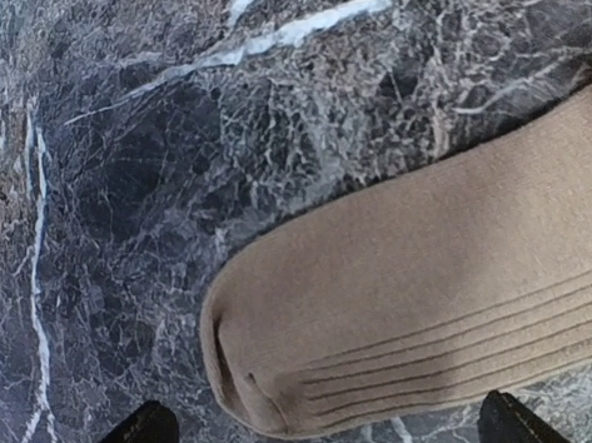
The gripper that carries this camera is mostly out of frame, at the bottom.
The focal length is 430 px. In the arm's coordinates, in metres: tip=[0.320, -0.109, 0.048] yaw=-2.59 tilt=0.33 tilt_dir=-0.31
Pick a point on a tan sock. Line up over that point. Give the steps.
Tan sock: pixel (565, 244)
Going straight down, the gripper lands at: (350, 365)
Gap right in the image ≈ 0.058 m
Gap up in the image ≈ 0.038 m
Image right, in the arm's axes = (cos(yaw), sin(yaw)) = (cos(-2.59), sin(-2.59)) = (-0.852, -0.524)
Image up, in the arm's axes = (-sin(yaw), cos(yaw)) = (0.524, -0.852)
Move = gap right × image right + gap up × image up = 0.058 × (-0.852, -0.524) + 0.038 × (0.524, -0.852) = (-0.030, -0.063) m
Goal = tip + move = (0.320, -0.109) + (-0.030, -0.063) = (0.290, -0.172) m
Distance to move = √((-0.030)² + (-0.063)²) = 0.070 m
Lined up before moving (within 0.02 m)? 0.070 ≥ 0.02, so no
